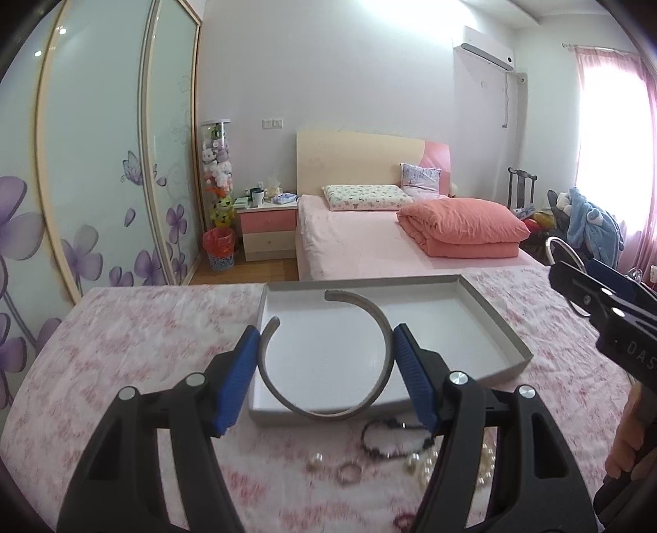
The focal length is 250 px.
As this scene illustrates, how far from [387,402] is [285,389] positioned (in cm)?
10.7

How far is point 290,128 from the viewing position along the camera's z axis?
188.7 cm

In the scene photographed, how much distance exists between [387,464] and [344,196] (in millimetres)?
1766

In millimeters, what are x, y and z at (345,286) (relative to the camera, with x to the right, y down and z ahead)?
(26, 29, 377)

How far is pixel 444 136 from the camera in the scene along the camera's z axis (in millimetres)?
2090

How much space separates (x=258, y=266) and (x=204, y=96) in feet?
5.173

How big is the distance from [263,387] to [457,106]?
2822 millimetres

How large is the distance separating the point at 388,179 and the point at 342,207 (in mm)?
690

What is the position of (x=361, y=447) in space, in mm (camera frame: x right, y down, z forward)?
(31, 162, 183)

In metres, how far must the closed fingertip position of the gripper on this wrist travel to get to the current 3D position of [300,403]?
0.142

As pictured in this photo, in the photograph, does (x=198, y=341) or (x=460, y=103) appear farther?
(x=460, y=103)

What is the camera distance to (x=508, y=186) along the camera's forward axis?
8.069 feet

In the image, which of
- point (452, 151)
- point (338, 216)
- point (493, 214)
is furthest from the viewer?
point (452, 151)

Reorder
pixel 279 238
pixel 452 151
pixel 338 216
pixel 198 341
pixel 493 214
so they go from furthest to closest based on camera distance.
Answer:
pixel 452 151 > pixel 279 238 > pixel 338 216 > pixel 493 214 > pixel 198 341

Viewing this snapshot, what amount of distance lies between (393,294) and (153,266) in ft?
4.639

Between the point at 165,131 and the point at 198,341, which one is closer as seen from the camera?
the point at 198,341

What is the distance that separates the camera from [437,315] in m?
0.348

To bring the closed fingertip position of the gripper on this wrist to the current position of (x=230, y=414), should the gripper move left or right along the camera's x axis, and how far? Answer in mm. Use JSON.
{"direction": "left", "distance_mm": 32}

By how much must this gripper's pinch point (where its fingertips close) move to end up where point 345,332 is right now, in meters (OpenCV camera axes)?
(0.023, 0.050, 0.190)

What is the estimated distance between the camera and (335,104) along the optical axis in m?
1.840

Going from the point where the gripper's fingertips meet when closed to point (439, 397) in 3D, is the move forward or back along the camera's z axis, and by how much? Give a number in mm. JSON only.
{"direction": "back", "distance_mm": 64}

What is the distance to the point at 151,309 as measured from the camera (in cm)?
33.7

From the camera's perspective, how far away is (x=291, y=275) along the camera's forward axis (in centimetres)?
184.2

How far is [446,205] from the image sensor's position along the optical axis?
125.2 cm

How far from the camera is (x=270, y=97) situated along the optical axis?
67.83 inches

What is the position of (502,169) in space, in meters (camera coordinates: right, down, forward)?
(2.120, -1.191, 2.341)
